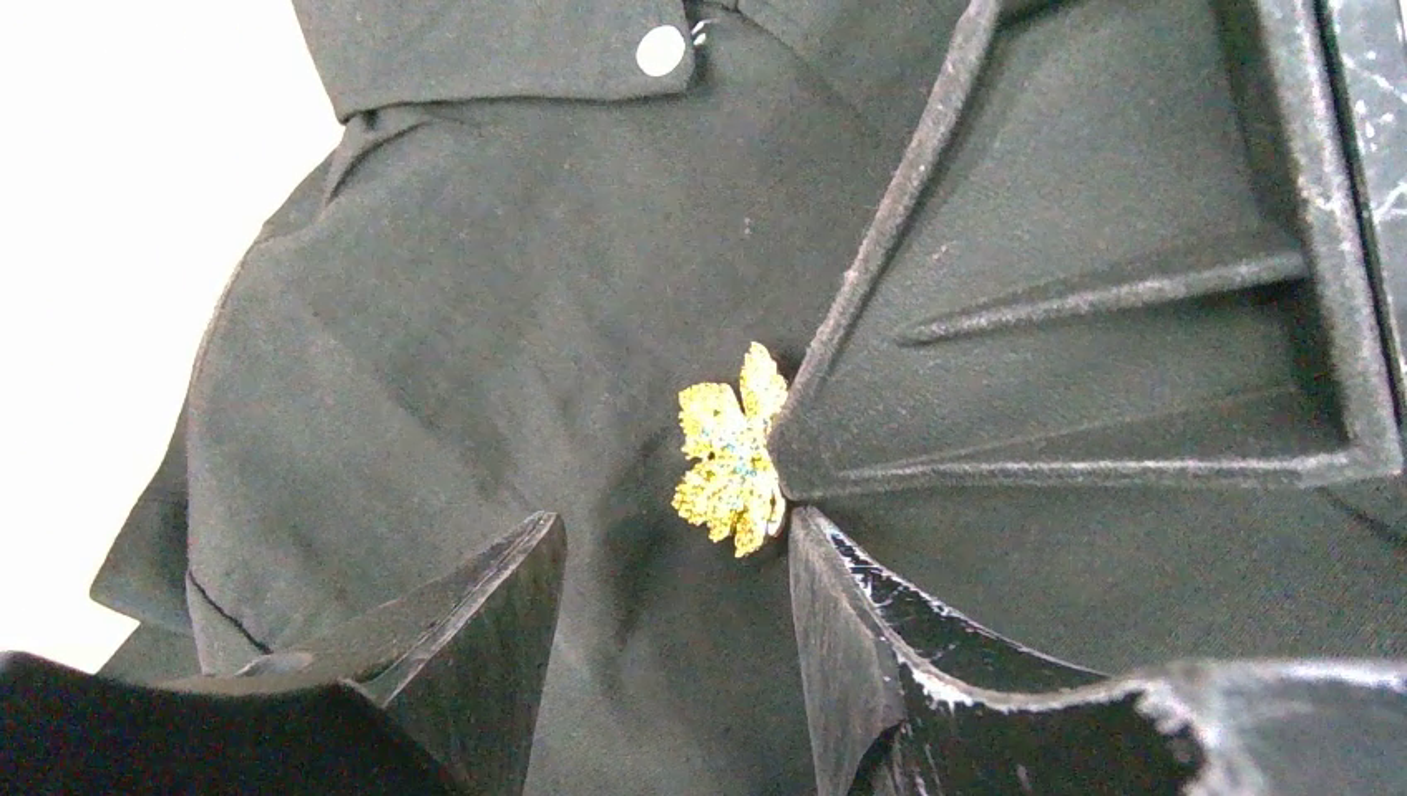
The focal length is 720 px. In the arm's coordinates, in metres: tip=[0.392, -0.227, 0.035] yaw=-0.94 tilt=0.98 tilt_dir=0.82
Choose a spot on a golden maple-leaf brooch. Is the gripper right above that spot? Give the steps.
Golden maple-leaf brooch: at (730, 498)
Spot straight below the gripper: (685, 524)
Offset right in the picture ≈ 0.011 m
Offset up in the picture ≈ 0.006 m
Picture right, in the arm's axes = (cos(yaw), sin(yaw)) = (cos(-0.94), sin(-0.94)) = (0.590, -0.808)
Picture up, in the arm's axes = (-sin(yaw), cos(yaw)) = (0.808, 0.590)
Move = offset right × picture right + offset up × picture up = 0.011 × (0.590, -0.808) + 0.006 × (0.808, 0.590) = (0.011, -0.005) m
Goal = tip + move = (0.392, -0.227) + (0.011, -0.005) = (0.403, -0.232) m
Length of the move = √(0.011² + (-0.005)²) = 0.012 m
Lined up (within 0.02 m)? 0.012 < 0.02, so yes
